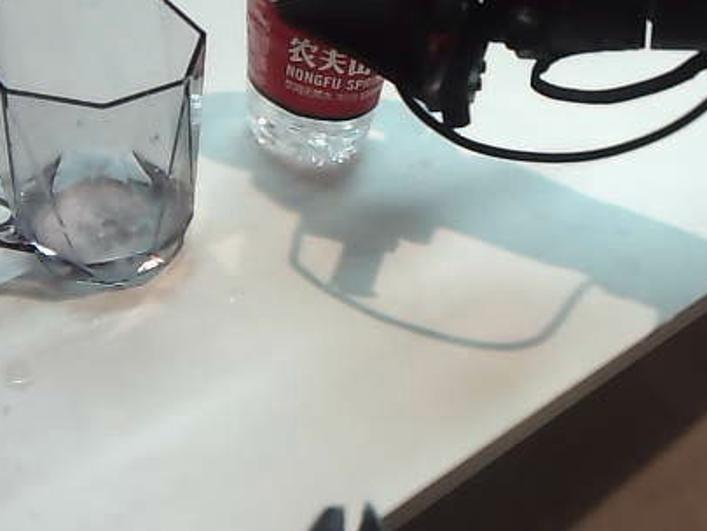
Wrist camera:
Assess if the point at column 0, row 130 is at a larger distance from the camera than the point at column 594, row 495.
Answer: Nope.
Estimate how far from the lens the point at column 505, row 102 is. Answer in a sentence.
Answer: Seen from the camera, the point at column 505, row 102 lies at a depth of 48.2 cm.
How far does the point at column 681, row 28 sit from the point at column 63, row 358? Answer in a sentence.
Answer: The Euclidean distance from the point at column 63, row 358 to the point at column 681, row 28 measures 27.2 cm.
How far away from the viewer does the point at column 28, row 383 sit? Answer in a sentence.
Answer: Along the camera's viewing axis, the point at column 28, row 383 is 31.4 cm out.
